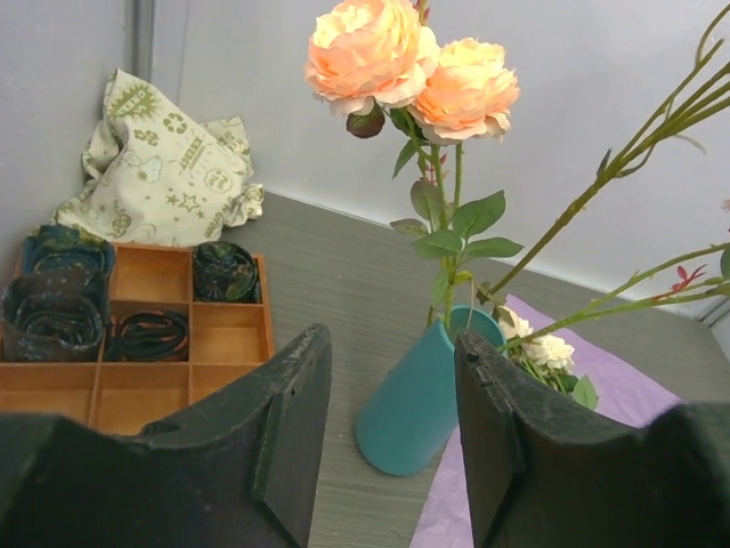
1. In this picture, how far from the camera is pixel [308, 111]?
77.1cm.
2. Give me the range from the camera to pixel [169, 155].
65.7cm.
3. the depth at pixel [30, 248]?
53.6cm.
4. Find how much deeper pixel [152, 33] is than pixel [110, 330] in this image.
18.3cm.
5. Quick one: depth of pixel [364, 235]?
84.6cm.
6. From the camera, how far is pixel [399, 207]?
88.4cm.
